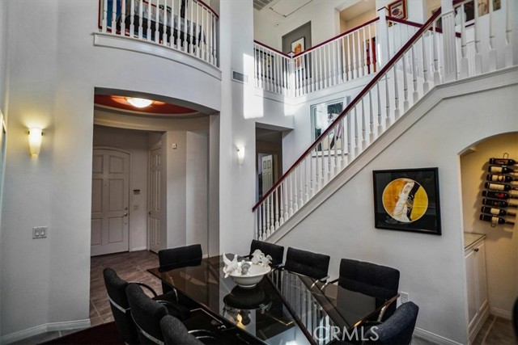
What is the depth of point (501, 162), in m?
2.967
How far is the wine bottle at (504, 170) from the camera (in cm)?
298.2
